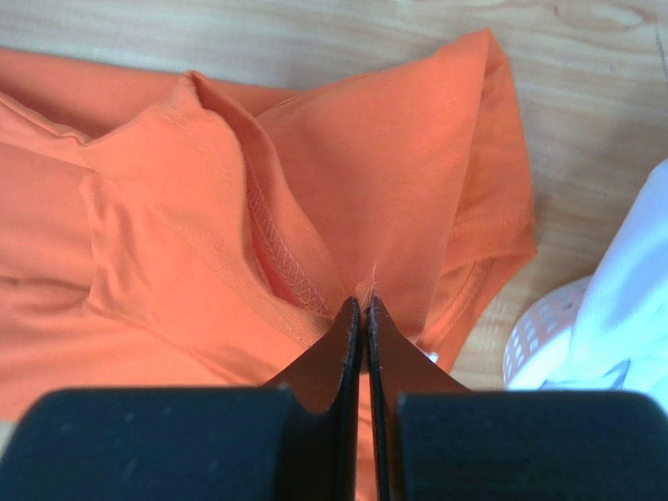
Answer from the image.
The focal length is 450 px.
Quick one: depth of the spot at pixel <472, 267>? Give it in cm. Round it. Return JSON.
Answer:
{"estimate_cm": 24}
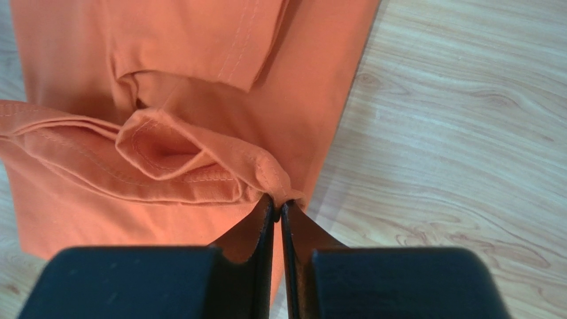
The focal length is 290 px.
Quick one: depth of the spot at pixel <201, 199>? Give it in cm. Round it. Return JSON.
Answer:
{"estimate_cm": 16}
